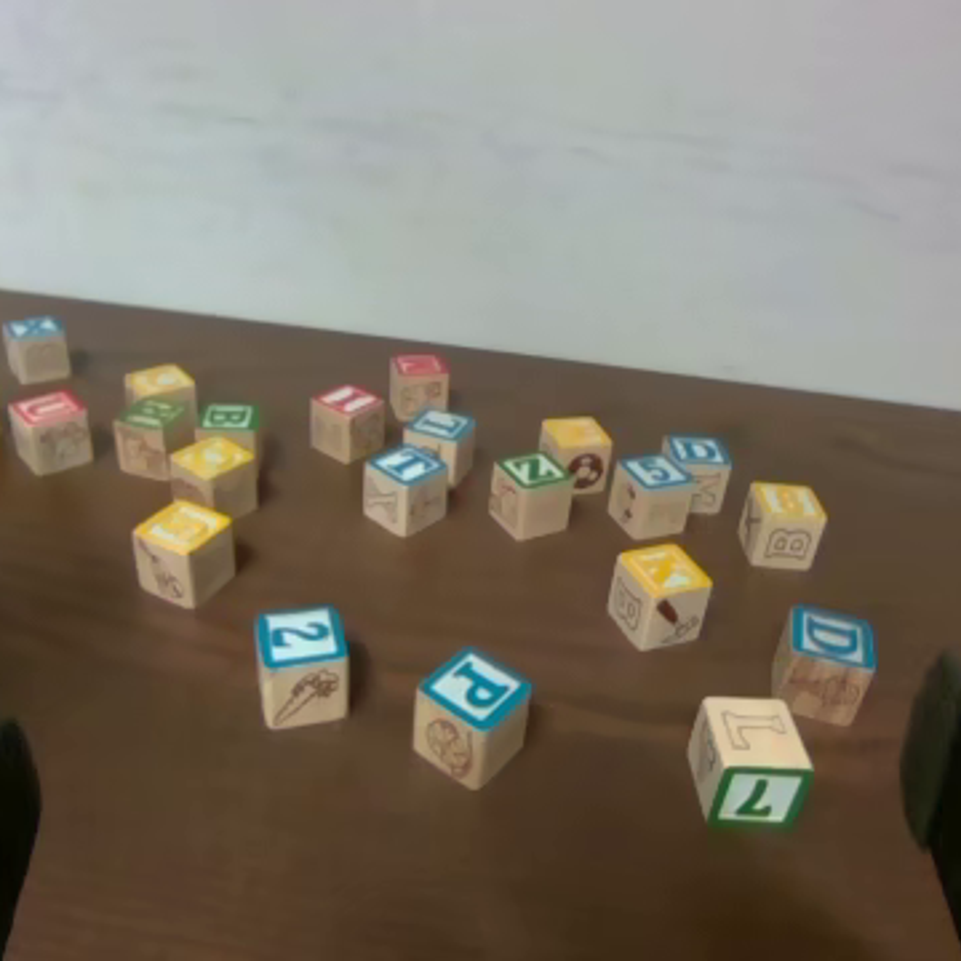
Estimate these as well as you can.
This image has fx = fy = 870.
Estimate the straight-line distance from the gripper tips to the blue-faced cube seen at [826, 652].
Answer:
I estimate 270 millimetres.
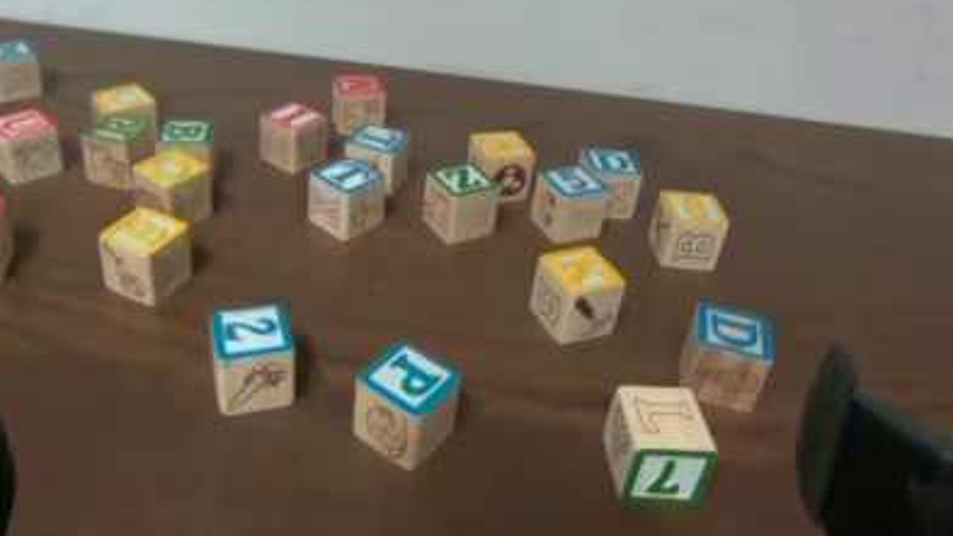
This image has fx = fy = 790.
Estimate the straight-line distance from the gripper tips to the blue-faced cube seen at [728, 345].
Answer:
I estimate 270 millimetres.
